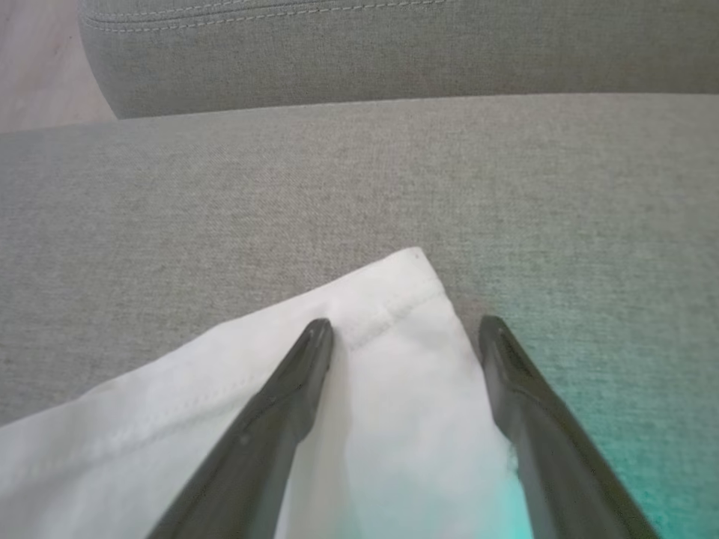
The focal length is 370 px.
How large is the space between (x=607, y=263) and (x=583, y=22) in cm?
18.3

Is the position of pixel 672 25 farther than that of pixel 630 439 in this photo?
Yes

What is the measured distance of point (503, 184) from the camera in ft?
0.355

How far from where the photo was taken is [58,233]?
13.8cm

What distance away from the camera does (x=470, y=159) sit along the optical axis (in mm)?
116

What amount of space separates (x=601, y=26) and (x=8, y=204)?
295mm

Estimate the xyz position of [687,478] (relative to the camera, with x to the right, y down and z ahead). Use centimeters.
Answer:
(6.9, 4.4, 6.5)

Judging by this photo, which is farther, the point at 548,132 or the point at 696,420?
the point at 548,132

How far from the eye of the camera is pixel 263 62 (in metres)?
0.254

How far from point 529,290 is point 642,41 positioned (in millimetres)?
206

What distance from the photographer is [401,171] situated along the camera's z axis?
11.9 cm

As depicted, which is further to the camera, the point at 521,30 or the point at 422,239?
the point at 521,30

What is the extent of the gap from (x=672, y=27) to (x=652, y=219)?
0.589ft

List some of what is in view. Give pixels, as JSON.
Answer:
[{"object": "white sleeve", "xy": [383, 367]}]

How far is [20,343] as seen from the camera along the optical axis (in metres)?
0.120

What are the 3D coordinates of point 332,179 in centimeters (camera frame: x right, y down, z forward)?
(-0.8, -2.9, 12.5)

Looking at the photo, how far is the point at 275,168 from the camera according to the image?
134 mm

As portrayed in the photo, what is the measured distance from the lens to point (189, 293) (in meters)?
0.115
